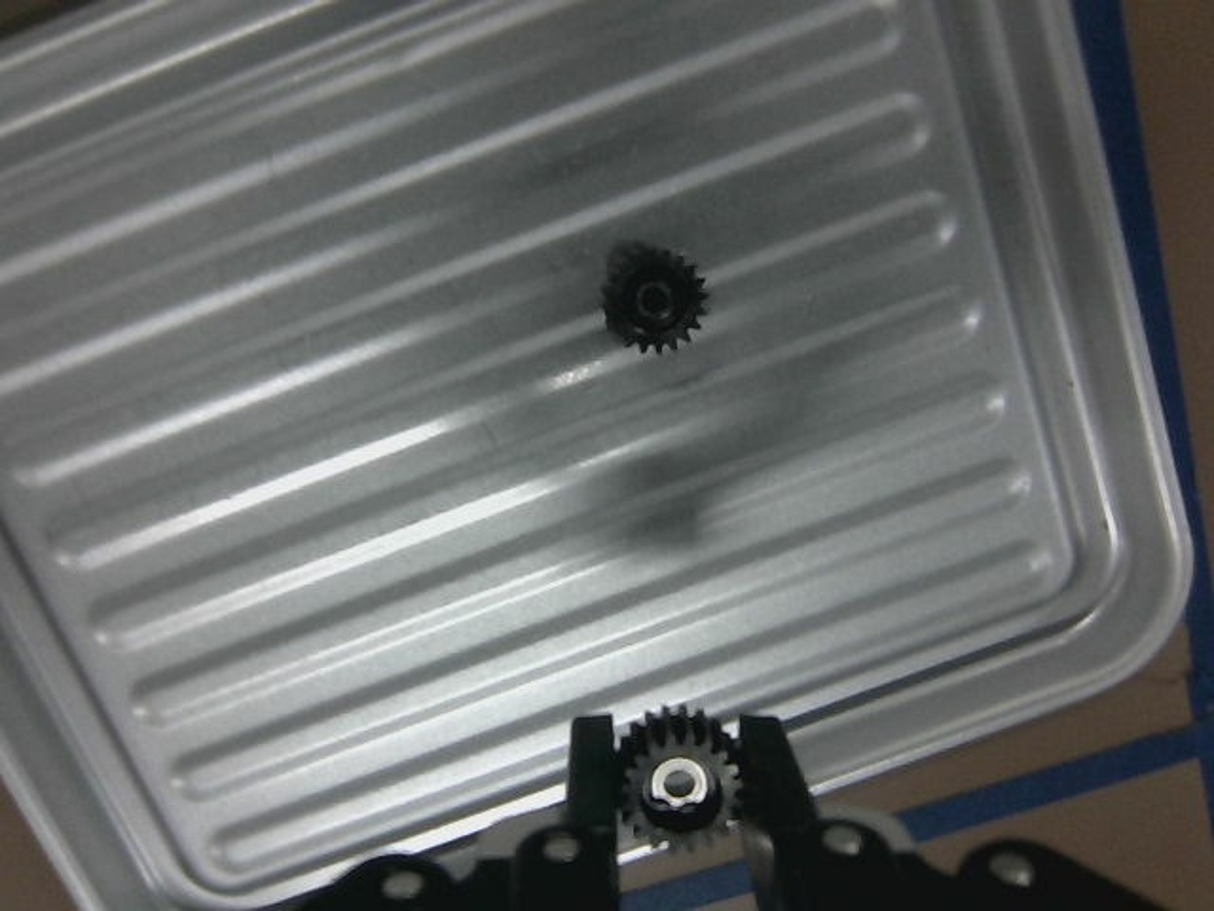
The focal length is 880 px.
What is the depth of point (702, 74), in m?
0.174
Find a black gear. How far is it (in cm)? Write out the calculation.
Position in the image: (655, 295)
Opposite edges: (604, 288), (703, 313)
Span in pixels = sqrt((703 - 604)^2 + (313 - 288)^2) = 102 px
Real span ≈ 2.0 cm
Distance from the camera = focal length * real span / span in pixels = 880 * 2.0 / 102 = 17.3 cm
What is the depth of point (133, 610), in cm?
19.2
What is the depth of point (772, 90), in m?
0.175
